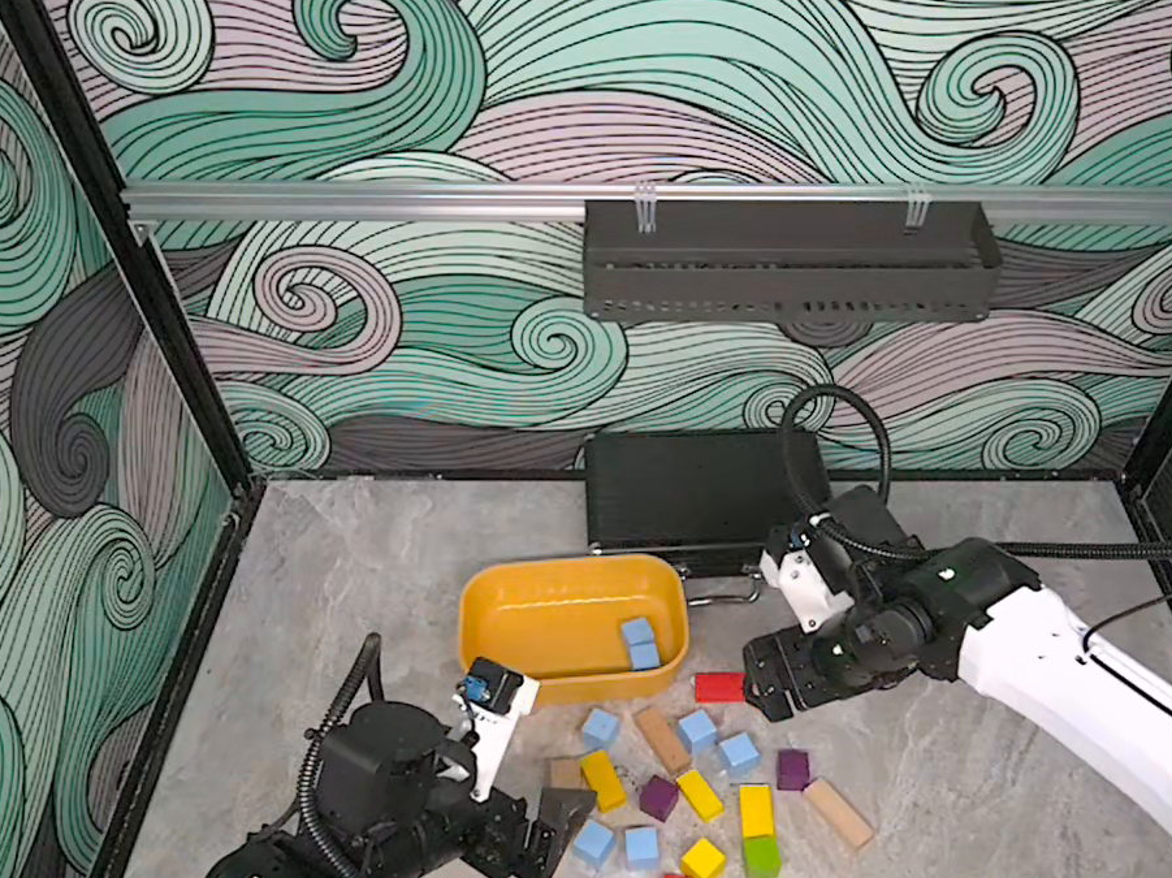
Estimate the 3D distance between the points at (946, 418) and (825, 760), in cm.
50.1
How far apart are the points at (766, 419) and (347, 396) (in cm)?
53.2
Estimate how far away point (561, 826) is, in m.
0.658
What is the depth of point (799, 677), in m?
0.733
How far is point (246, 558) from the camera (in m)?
1.152
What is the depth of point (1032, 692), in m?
0.541
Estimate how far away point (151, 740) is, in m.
1.052
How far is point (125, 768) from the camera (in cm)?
101.7
